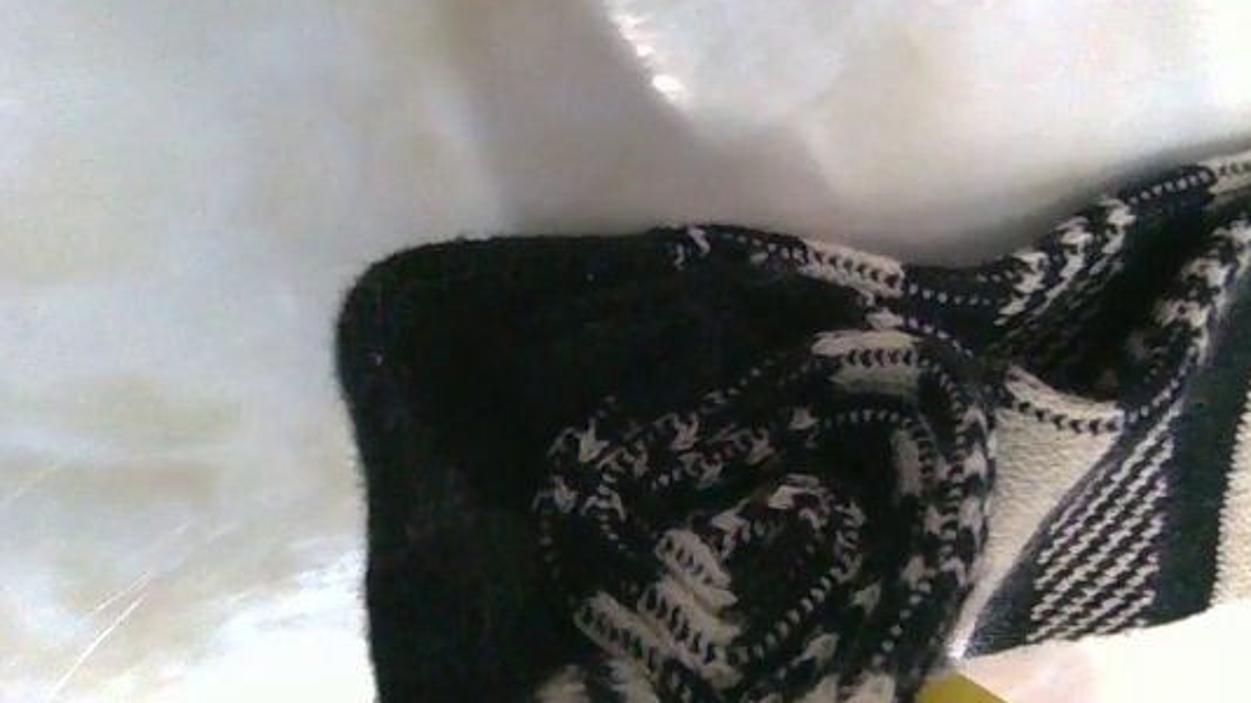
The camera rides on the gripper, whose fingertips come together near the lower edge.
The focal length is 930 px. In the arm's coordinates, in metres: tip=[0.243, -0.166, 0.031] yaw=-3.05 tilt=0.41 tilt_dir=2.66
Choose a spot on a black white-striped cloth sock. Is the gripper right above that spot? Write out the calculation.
Black white-striped cloth sock: at (757, 542)
Going straight down, the gripper lands at: (660, 517)
Error right in the image ≈ 0.002 m
Error up in the image ≈ 0.023 m (measured in the arm's xy plane; from this camera angle, the point appears below the landing spot)
Image right, in the arm's axes = (cos(yaw), sin(yaw)) = (cos(-3.05), sin(-3.05)) = (-0.996, -0.091)
Image up, in the arm's axes = (-sin(yaw), cos(yaw)) = (0.091, -0.996)
Move = error right × image right + error up × image up = 0.002 × (-0.996, -0.091) + 0.023 × (0.091, -0.996) = (0.000, -0.023) m
Target = tip + move = (0.243, -0.166) + (0.000, -0.023) = (0.243, -0.189) m
Distance to move = √(0.000² + (-0.023)²) = 0.023 m
Lined up (within 0.02 m)? 0.023 ≥ 0.02, so no
